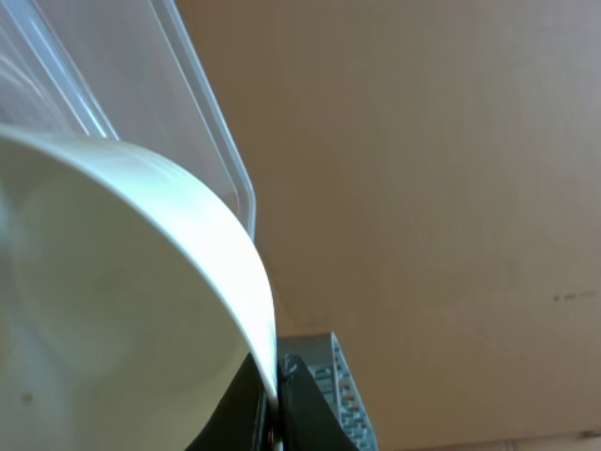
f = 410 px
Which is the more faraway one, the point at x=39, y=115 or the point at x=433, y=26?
the point at x=433, y=26
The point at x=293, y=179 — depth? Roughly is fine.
approx. 67 centimetres
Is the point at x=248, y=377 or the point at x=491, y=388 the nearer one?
the point at x=248, y=377
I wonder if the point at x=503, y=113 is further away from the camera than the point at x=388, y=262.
no
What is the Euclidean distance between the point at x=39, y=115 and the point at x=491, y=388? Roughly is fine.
approx. 114 centimetres
